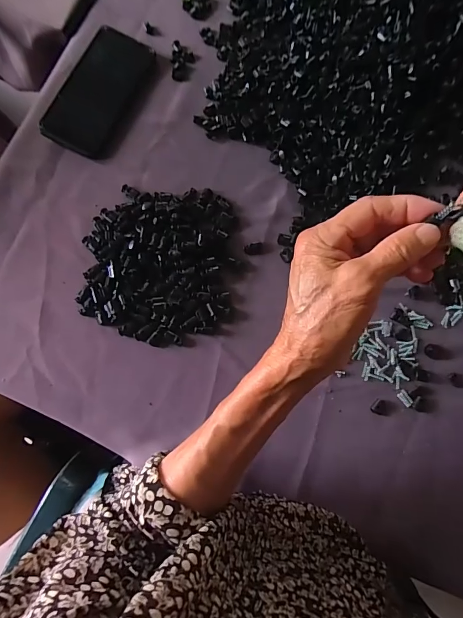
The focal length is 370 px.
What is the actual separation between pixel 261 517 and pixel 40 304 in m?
0.311

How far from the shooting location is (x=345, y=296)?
0.203 meters

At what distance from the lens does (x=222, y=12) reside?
0.469 metres

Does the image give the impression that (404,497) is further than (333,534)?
Yes

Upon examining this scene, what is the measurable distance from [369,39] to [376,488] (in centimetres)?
49.5

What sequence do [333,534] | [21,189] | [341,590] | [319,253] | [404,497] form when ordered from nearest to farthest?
[319,253], [341,590], [333,534], [404,497], [21,189]

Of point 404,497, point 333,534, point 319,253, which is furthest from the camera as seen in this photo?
point 404,497

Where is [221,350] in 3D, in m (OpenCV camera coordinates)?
(-0.011, 0.044, 0.397)

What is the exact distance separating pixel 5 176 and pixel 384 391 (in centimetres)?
48.7

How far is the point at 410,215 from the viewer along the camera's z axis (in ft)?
0.702

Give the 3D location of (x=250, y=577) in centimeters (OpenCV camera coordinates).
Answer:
(1.3, 18.7, 25.6)

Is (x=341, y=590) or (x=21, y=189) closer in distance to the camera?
(x=341, y=590)

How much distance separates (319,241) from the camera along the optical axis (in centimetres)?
21.7

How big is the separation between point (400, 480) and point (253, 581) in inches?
7.82

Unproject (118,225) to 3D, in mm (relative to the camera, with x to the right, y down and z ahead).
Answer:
(-126, -94, 412)

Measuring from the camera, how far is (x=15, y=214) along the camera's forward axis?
0.419m

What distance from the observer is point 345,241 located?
0.715 feet

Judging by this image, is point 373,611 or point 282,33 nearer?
point 373,611

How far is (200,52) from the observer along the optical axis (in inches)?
18.07

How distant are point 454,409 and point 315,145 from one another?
1.079ft

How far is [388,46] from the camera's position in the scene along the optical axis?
1.377 ft

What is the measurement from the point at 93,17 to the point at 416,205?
489 mm

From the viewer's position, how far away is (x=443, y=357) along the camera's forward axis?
0.397m
